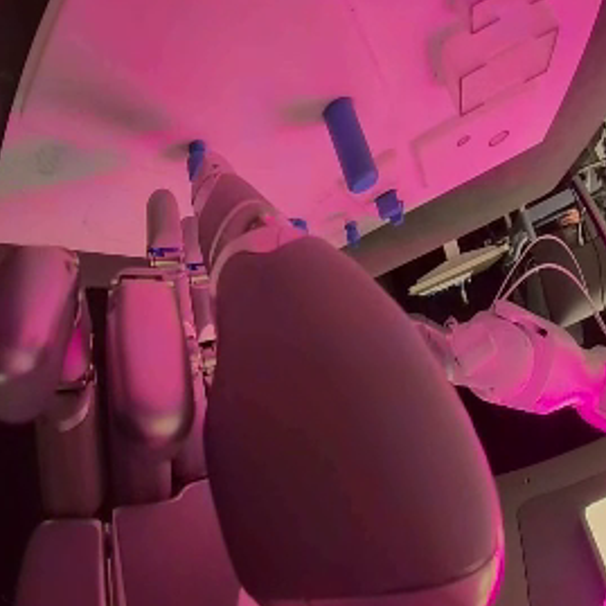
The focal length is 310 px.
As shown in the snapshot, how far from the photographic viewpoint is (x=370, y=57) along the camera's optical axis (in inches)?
5.54

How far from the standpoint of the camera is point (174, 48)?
101 millimetres

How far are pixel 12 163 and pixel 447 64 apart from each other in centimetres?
24.9

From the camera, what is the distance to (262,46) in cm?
11.6

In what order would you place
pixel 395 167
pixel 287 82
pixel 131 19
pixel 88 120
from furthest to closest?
pixel 395 167, pixel 287 82, pixel 88 120, pixel 131 19

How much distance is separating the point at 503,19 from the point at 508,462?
3808mm

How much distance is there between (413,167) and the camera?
264mm

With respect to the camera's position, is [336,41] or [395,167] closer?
[336,41]

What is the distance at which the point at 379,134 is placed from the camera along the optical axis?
0.665 feet

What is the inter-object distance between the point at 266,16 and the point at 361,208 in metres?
0.219

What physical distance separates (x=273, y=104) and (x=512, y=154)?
0.309 metres

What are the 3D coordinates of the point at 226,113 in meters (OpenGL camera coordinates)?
(-0.039, 0.080, -0.144)

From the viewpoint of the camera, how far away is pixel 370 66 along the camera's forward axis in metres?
0.146

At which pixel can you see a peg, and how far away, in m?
[348, 143], 0.138 m

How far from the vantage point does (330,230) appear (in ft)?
1.124

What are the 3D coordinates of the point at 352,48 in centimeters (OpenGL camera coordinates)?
(2.8, 10.2, -13.2)

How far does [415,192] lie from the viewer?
1.035 ft

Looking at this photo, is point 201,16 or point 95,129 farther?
point 95,129
